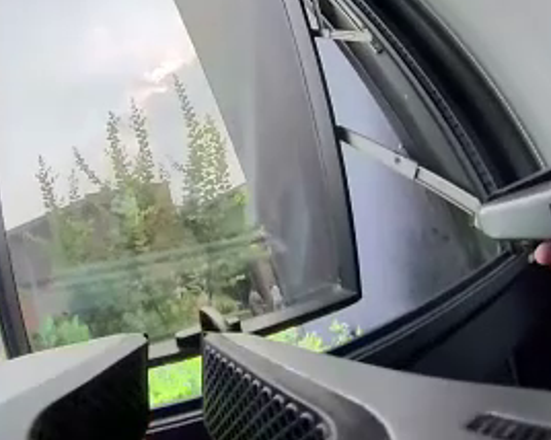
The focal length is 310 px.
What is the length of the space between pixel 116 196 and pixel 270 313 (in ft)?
1.217

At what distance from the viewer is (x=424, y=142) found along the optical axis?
50.2 centimetres

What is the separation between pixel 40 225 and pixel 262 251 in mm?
410

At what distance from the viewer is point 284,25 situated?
2.058 feet

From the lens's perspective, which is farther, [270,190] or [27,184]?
[270,190]

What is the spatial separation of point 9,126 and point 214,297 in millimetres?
482

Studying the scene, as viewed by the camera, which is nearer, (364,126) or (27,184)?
(27,184)

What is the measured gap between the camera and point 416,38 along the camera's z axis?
0.449m

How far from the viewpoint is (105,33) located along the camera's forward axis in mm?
441

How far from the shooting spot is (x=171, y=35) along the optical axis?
1.651ft

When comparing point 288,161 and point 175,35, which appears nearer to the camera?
point 175,35

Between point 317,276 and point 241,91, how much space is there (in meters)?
0.418

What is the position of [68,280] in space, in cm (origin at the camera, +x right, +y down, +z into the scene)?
(-33.6, 11.2, 44.0)

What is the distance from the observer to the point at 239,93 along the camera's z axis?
57.8 centimetres

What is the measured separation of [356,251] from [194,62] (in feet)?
1.647

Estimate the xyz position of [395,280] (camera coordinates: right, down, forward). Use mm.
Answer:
(255, 128, 673)

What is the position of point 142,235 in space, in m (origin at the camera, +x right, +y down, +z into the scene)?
(-0.225, 0.031, 0.501)

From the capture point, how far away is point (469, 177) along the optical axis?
1.369 ft

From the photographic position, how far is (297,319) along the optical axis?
626 mm

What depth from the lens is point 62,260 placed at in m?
0.432

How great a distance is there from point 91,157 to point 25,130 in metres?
0.125
